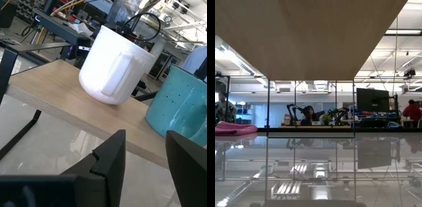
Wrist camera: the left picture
Question: Do I correct left or right to get aligned with the teal mug at pixel x=191, y=106?
Answer: Right, as far as I can tell.

Question: vertical offset, wrist-cam image, gripper line to the white mug at pixel x=114, y=65
Roughly is fine.
Answer: Looks like 2 cm up.

Question: The white mug at pixel x=114, y=65 sideways from the fingers: how far? Roughly is fine.
Answer: Maybe 3 cm left.

Question: what is distance of the teal mug at pixel x=191, y=106 to the camera
Roughly is fine.
Answer: It's roughly 25 cm from the lens.

